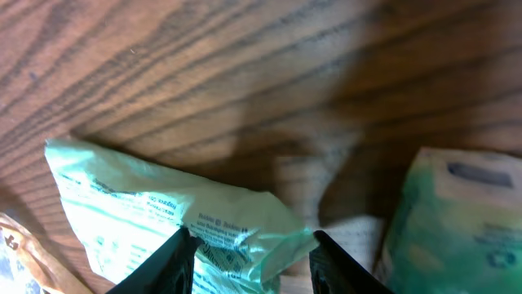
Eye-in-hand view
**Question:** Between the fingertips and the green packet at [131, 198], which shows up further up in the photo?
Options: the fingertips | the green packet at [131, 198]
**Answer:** the green packet at [131, 198]

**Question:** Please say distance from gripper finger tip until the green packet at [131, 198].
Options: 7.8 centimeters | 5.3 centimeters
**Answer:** 5.3 centimeters

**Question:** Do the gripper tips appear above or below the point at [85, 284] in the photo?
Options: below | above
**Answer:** above

